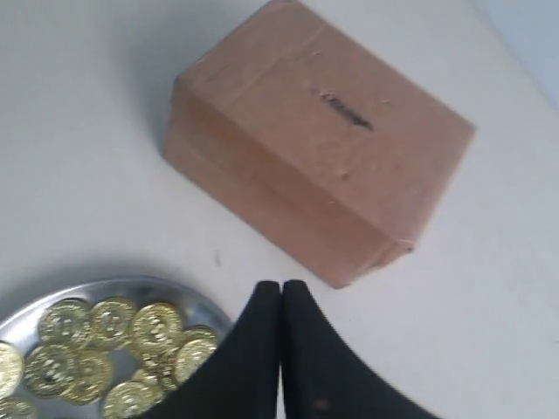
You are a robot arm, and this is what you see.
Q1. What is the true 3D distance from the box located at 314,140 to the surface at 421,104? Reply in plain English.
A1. The actual distance between the box located at 314,140 and the surface at 421,104 is close to 0.100 meters.

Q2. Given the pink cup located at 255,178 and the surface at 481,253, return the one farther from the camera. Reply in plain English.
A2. There isn't a pink cup in this view.

